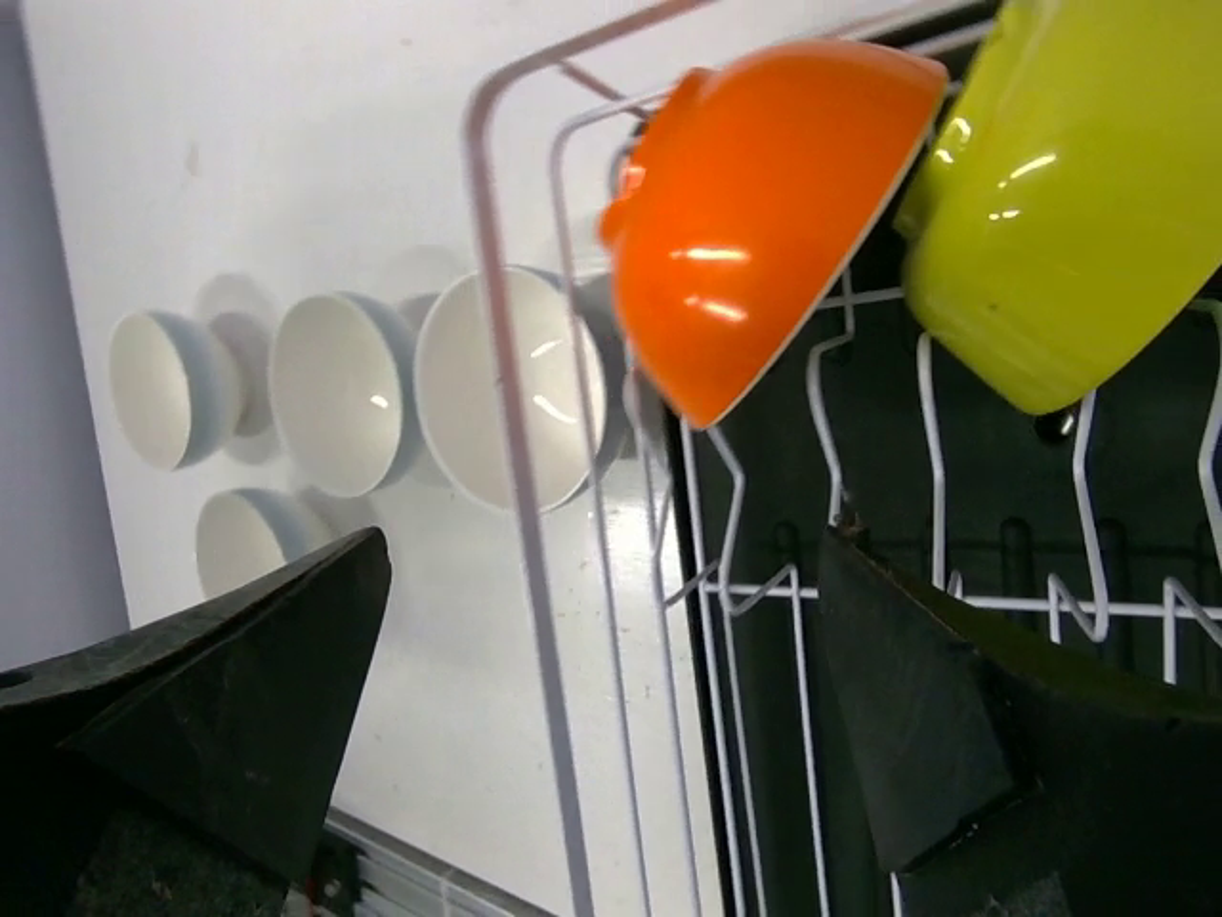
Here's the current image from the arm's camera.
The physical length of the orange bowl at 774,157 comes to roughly 9.4 cm.
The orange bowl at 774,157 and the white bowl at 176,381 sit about 49.7 cm from each other.
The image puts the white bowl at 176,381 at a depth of 52.5 cm.
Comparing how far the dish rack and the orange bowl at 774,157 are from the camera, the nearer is the orange bowl.
